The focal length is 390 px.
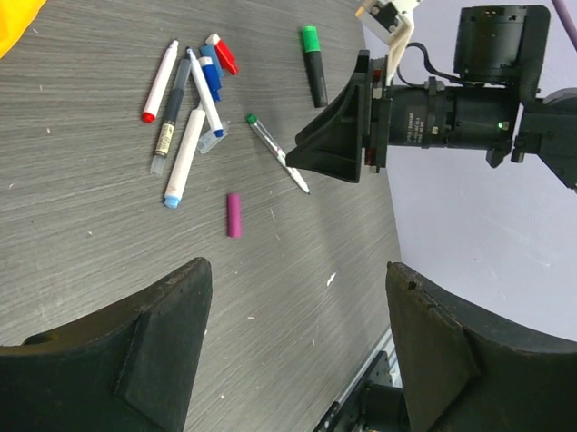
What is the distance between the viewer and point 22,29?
0.201 m

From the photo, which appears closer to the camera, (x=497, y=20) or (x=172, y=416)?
(x=172, y=416)

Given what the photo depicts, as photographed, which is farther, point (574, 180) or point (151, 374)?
point (574, 180)

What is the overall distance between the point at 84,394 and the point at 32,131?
0.236 m

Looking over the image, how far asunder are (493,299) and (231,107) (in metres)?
0.620

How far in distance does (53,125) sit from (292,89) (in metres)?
0.302

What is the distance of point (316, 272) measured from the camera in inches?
19.97

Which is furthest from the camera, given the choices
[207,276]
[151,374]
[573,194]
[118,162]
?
[573,194]

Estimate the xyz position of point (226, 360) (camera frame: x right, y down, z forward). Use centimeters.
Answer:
(-5.7, 13.4, 36.4)

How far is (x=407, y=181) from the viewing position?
755 mm

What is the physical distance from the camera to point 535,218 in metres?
0.658

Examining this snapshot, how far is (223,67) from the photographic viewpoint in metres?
0.390

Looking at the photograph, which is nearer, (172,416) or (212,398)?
(172,416)

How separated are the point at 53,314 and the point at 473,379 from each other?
0.254 metres

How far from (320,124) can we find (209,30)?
0.142 m

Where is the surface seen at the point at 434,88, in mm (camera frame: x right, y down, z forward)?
(129, -112, 340)

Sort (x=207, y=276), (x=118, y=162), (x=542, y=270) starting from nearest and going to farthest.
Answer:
(x=207, y=276)
(x=118, y=162)
(x=542, y=270)

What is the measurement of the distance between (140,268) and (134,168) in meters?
0.076

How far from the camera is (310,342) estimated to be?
480mm

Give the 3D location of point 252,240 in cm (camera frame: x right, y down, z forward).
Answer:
(-3.7, 2.5, 40.7)

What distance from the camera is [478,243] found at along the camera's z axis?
0.720 meters

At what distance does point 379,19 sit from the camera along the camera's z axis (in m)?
0.309

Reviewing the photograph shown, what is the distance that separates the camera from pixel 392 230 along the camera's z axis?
74.5cm
